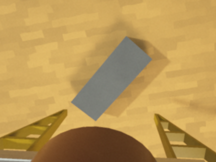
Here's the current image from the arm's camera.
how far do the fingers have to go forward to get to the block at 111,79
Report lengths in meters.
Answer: approx. 0.079 meters
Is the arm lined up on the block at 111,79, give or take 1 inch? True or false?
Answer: true
